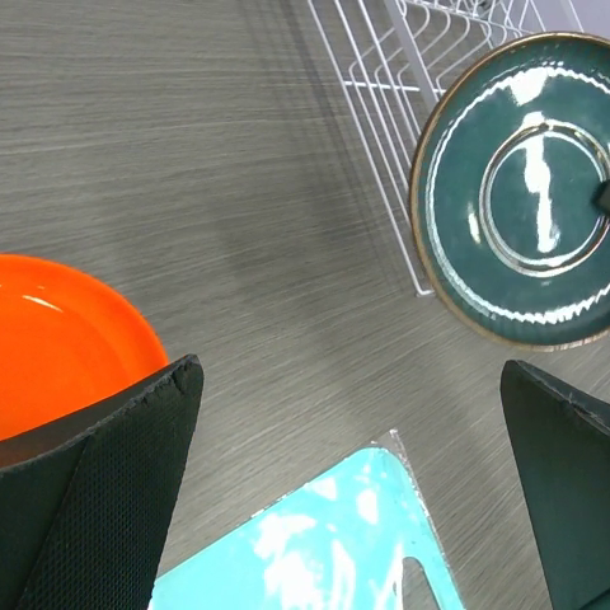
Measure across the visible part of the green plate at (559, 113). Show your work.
True size ≈ 13.0 cm
Edge pixels: (518, 342), (576, 33)
Apparent size = sqrt((576 - 518)^2 + (342 - 33)^2) = 314 px
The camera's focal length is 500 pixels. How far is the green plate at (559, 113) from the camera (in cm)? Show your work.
Distance = focal length * true size / apparent size = 500 * 13.0 / 314 = 20.7 cm
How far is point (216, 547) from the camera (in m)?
0.285
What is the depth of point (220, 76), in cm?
37.7
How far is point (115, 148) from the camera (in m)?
0.314
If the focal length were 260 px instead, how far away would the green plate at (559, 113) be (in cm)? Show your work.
Distance = focal length * true size / apparent size = 260 * 13.0 / 314 = 10.8 cm
